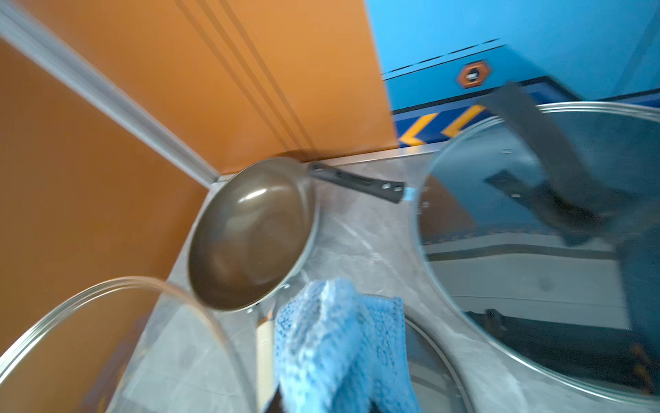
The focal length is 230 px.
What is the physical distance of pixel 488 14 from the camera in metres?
0.306

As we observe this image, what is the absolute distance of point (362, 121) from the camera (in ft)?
1.602

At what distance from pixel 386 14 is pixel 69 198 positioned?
70.2 centimetres

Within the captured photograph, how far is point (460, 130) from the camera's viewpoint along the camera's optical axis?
45.8 centimetres

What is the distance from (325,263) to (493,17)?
0.428m

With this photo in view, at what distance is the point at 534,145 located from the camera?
0.742ft

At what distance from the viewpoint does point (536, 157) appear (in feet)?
0.741

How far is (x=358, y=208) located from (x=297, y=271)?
6.82 inches

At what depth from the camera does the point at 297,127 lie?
0.541 m

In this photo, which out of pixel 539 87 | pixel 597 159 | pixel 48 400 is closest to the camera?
pixel 597 159

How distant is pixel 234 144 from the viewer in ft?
2.101

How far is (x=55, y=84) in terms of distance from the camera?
1.601ft

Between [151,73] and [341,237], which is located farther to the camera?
[151,73]

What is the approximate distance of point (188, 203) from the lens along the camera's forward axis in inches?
28.74

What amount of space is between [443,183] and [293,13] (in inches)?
13.06

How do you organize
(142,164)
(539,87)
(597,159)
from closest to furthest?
(597,159) < (539,87) < (142,164)

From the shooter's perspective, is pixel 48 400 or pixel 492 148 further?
pixel 48 400

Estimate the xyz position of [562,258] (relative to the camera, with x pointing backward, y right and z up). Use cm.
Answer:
(-29.6, 30.8, -6.8)

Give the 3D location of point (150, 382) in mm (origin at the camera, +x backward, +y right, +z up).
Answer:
(-485, -363, -355)

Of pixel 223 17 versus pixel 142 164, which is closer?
pixel 223 17

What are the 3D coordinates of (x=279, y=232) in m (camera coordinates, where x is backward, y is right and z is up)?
(-0.511, -0.096, -0.063)

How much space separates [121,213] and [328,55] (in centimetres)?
60.2

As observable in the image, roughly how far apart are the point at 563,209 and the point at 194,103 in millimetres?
660
